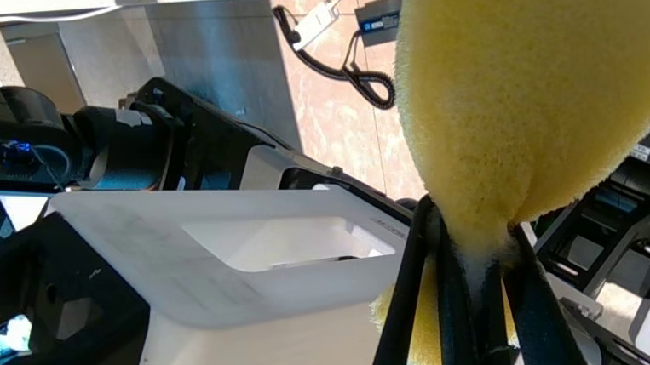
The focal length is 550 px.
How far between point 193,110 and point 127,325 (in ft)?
1.484

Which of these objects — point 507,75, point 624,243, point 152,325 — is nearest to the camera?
point 507,75

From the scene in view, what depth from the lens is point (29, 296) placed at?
0.294 m

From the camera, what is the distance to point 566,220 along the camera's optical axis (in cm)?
105.5

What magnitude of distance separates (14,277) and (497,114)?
0.879 feet

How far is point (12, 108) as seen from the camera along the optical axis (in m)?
0.569

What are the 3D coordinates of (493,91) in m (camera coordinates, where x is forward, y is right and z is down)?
(0.101, 0.031, -0.017)

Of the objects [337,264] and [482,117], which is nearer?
[482,117]

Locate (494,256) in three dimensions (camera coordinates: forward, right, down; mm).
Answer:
(104, 33, 14)

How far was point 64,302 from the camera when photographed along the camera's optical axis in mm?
263

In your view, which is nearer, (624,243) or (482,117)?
(482,117)

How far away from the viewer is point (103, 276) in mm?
266

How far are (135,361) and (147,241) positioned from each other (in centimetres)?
7.2

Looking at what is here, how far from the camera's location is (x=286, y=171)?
0.556 m

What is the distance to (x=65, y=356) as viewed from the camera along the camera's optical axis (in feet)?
0.766

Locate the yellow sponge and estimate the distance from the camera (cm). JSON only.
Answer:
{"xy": [536, 67], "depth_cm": 9.9}

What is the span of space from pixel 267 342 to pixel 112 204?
127 mm

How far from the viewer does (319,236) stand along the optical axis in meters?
0.447
